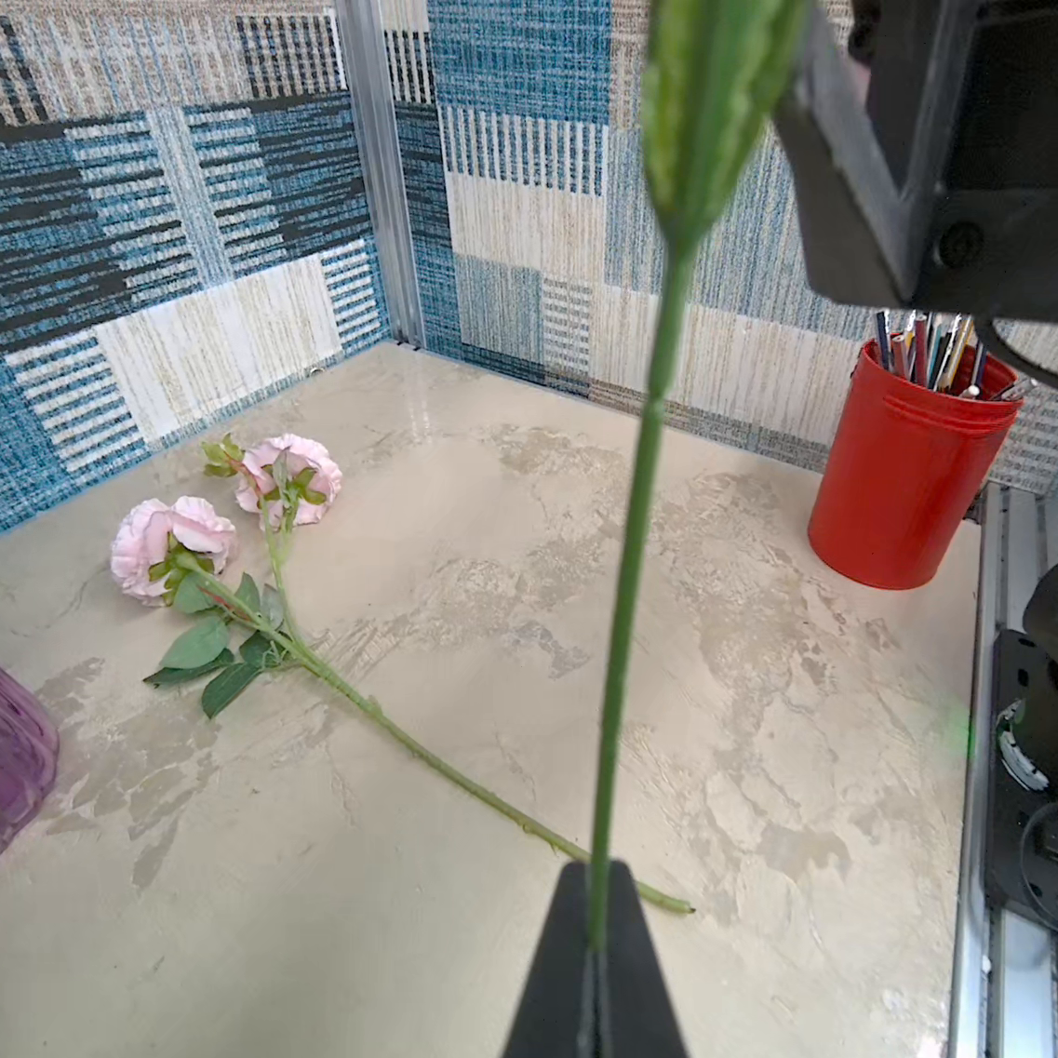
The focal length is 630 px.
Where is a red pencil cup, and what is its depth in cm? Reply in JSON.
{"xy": [915, 448], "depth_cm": 42.7}
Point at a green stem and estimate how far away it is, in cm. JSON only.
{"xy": [214, 587], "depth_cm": 43.6}
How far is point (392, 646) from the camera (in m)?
0.44
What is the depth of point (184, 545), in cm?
44.3
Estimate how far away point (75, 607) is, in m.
0.45
